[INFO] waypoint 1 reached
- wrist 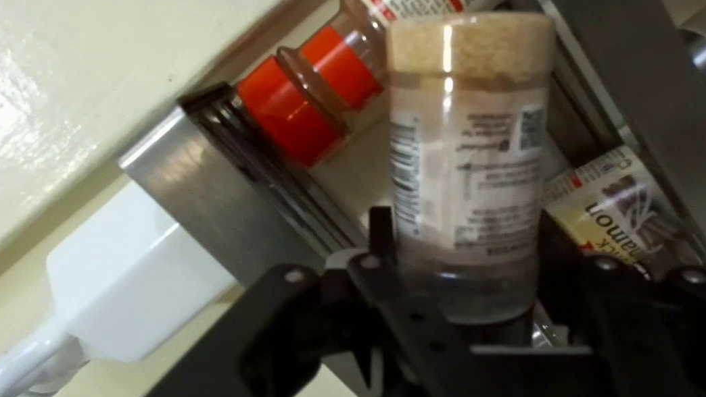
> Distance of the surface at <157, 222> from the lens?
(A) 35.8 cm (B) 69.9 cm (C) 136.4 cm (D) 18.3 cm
D
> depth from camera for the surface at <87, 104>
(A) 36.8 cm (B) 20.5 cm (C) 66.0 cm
B
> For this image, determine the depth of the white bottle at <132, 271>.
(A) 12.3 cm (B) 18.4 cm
B
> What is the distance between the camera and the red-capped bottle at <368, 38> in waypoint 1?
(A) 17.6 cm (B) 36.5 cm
A
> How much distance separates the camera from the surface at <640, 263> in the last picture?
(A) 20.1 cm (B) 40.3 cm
A
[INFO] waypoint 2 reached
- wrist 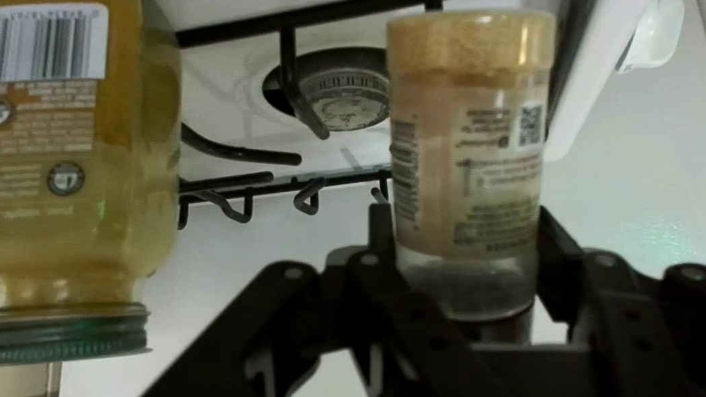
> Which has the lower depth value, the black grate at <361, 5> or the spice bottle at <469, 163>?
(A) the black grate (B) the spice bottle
B
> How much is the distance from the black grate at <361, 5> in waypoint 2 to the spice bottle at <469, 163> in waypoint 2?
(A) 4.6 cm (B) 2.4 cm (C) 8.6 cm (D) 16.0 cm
C
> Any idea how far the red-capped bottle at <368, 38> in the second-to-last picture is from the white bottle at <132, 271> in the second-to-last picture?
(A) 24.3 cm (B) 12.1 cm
B
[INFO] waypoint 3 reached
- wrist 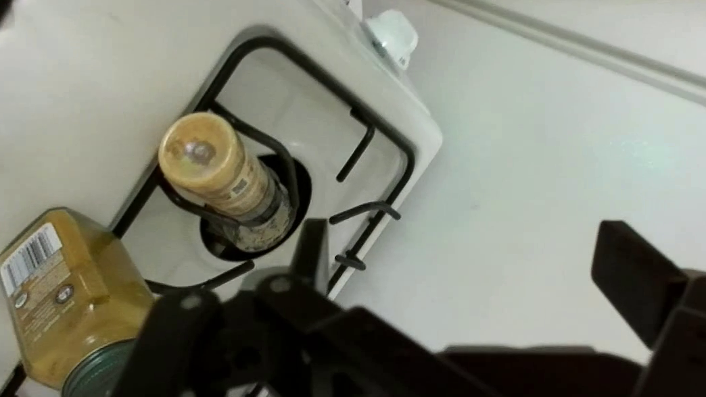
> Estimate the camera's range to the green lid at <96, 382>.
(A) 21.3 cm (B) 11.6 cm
A
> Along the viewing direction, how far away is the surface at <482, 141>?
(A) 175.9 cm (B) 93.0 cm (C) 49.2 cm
C
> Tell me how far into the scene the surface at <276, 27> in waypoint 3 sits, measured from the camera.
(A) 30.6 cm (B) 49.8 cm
A
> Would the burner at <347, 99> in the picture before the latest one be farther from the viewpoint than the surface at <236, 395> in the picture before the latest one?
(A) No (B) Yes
B
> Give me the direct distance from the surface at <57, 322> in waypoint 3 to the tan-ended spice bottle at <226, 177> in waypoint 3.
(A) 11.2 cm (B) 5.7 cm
A
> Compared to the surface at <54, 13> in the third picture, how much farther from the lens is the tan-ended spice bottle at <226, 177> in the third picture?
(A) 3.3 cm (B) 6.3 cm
B
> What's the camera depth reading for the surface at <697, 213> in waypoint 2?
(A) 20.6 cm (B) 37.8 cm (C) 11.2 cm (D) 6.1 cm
B
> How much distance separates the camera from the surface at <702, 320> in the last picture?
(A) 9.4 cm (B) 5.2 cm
A
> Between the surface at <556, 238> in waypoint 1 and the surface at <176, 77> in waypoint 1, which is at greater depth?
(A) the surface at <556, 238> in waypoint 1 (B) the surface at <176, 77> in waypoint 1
B
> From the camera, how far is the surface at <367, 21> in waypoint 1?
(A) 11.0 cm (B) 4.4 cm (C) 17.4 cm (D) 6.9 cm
C
